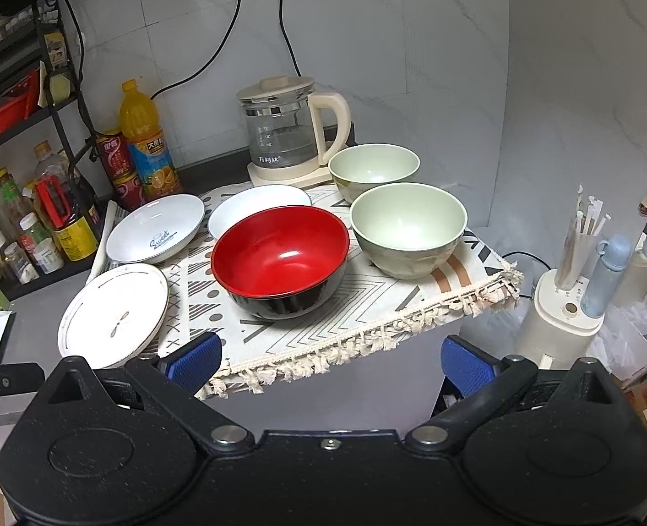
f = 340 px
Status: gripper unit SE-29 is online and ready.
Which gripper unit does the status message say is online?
Unit SE-29.
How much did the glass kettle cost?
Can't tell from the photo.
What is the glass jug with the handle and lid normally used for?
Heating water or making tea.
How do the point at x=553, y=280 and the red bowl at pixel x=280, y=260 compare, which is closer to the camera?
The red bowl at pixel x=280, y=260.
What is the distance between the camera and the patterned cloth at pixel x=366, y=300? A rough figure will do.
0.42 m.
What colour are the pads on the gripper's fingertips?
The pads on the gripper's fingertips are blue.
